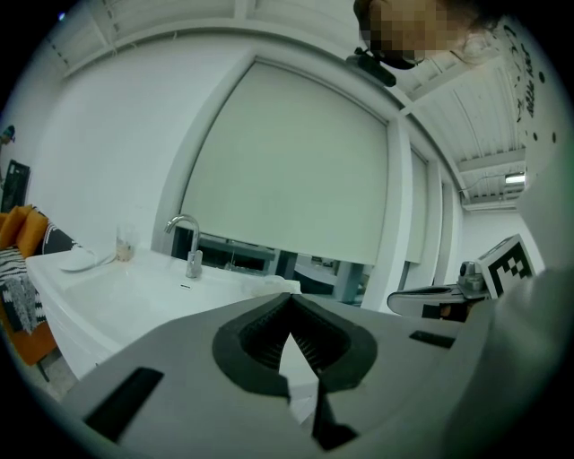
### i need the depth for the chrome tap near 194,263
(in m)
0.452 meters.

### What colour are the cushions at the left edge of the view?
Orange

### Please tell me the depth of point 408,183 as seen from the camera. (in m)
0.980 meters.

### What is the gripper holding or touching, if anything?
It seems to have a pale, pointed object between its dark jaws.

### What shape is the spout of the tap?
Curved, like a hook

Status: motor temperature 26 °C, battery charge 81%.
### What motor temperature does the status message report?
26 °C

